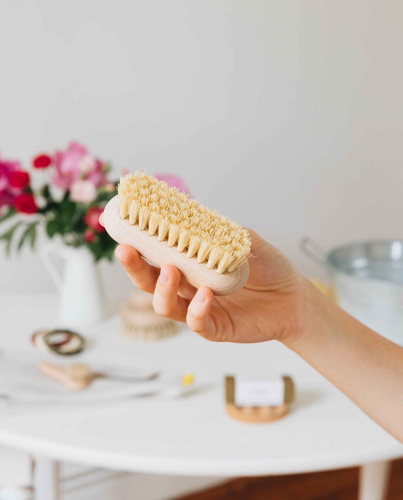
From the image, the width of the wooden brush at <179, 233> is estimated at fifty-one millimetres.
The estimated depth of the brush handle at <171, 255> from the camera is five hundred eighteen millimetres.
Along the camera's viewing axis, the wooden brush at <179, 233> is five hundred fourteen millimetres out.
Tip to tip, the wooden brush at <179, 233> measures about one hundred eight millimetres.
